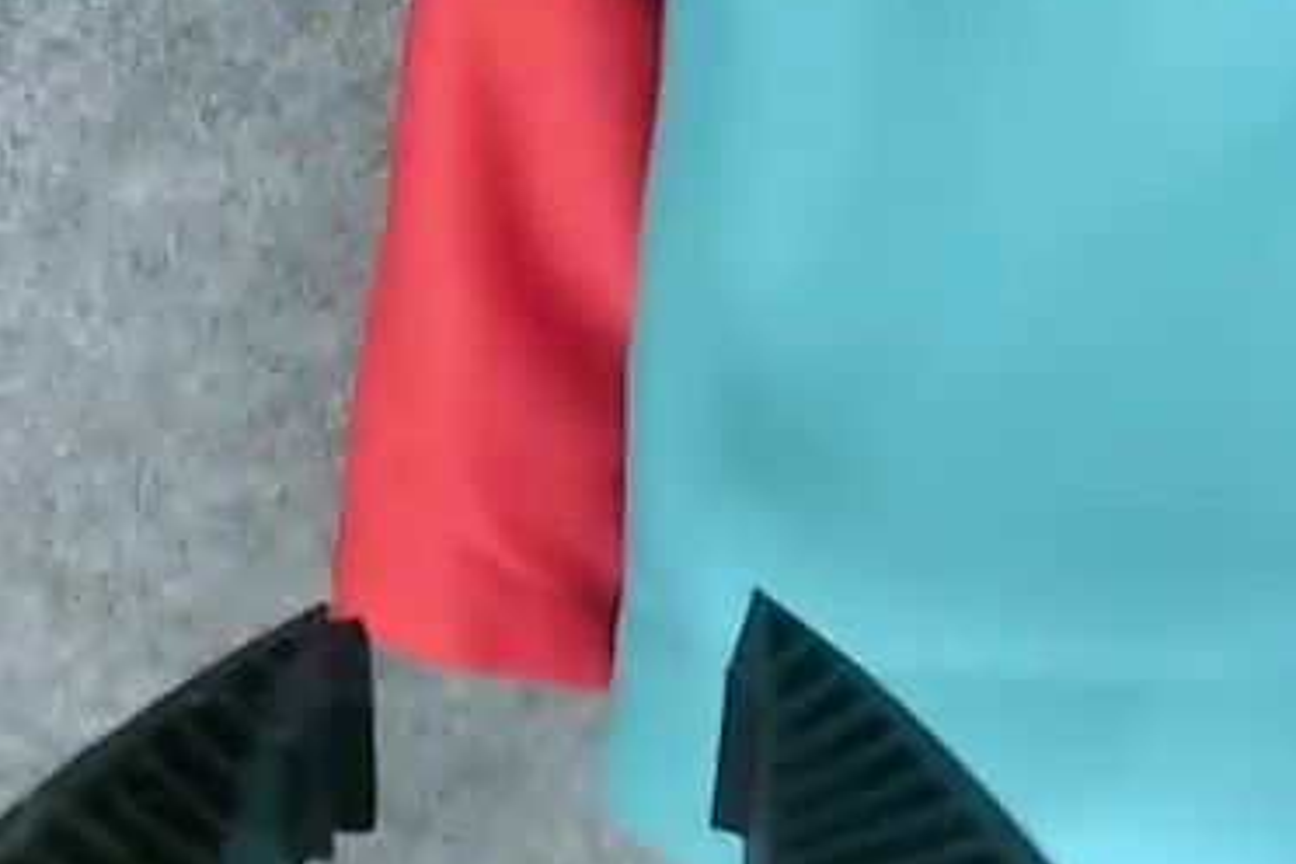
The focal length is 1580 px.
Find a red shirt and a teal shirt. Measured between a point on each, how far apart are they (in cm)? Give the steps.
Red shirt: pixel (499, 182), depth ≈ 17.7 cm
Teal shirt: pixel (1127, 249), depth ≈ 18.9 cm
Gap across the image ≈ 7.5 cm
Depth gap = 18.9 − 17.7 = 1.2 cm
Total distance = √(gap across the image² + depth gap²) = √(7.5² + 1.2²) = 7.6 cm
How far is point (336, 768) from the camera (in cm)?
12.8
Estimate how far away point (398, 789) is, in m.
0.25
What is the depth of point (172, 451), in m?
0.23
